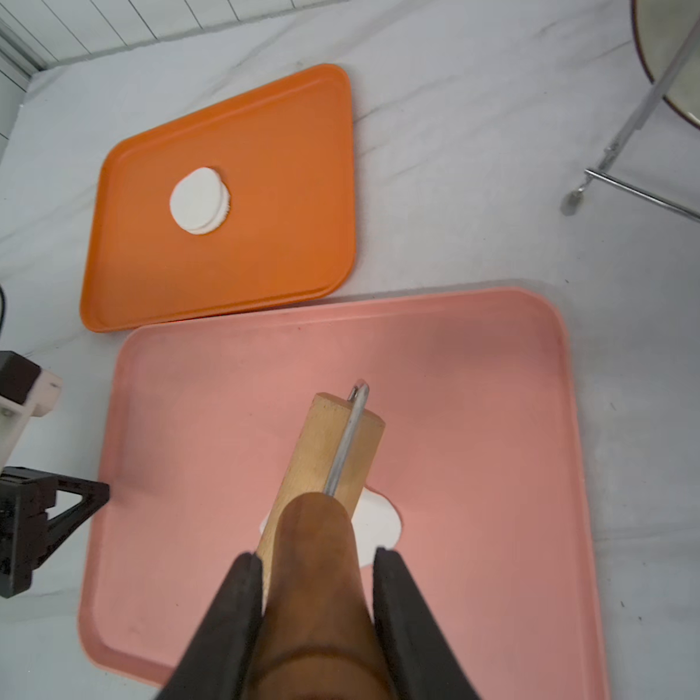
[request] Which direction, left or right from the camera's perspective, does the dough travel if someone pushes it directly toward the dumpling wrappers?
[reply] Left
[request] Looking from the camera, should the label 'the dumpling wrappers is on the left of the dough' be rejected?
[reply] No
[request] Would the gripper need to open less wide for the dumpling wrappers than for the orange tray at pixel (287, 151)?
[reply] Yes
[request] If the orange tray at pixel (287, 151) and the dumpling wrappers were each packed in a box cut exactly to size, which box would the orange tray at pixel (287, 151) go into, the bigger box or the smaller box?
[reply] The bigger box
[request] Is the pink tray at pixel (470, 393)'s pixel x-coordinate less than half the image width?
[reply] No
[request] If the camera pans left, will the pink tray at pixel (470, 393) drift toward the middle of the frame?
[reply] No
